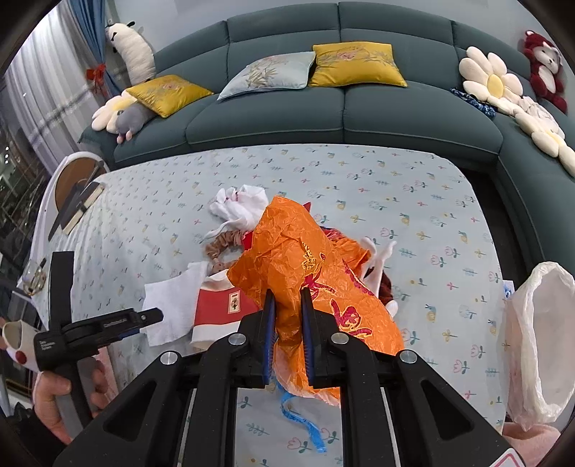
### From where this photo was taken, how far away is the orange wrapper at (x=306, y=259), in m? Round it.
approximately 0.12 m

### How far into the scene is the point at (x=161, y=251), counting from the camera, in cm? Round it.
approximately 33 cm

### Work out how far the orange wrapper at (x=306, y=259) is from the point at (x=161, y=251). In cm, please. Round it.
approximately 31 cm

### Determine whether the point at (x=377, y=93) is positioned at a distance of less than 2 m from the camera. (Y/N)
Y

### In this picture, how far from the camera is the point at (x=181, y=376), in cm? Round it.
approximately 6 cm

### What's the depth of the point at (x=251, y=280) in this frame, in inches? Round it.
approximately 5 in

